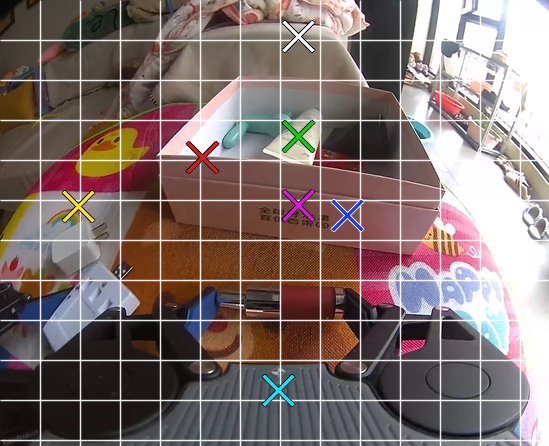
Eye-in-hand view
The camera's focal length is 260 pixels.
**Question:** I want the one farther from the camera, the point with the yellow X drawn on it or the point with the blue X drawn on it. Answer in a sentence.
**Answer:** The point with the yellow X drawn on it lies farther out.

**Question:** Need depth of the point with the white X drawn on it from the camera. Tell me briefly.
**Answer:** About 30.4 cm from the camera.

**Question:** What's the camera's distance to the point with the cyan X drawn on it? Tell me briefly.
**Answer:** About 4.7 cm from the camera.

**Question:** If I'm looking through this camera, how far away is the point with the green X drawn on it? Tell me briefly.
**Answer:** Somewhere near 24.3 cm.

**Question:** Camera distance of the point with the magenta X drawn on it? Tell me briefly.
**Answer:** Maybe 16.7 cm.

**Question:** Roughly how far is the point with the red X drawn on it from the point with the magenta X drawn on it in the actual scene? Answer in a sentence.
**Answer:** They're about 6.9 cm apart.

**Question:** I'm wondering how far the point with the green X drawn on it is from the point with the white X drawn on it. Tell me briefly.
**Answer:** roughly 20.9 cm

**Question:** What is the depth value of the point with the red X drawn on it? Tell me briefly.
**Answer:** Looks like 15.3 cm.

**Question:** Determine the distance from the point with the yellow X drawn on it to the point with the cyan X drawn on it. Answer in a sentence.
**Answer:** I get 28.8 cm.

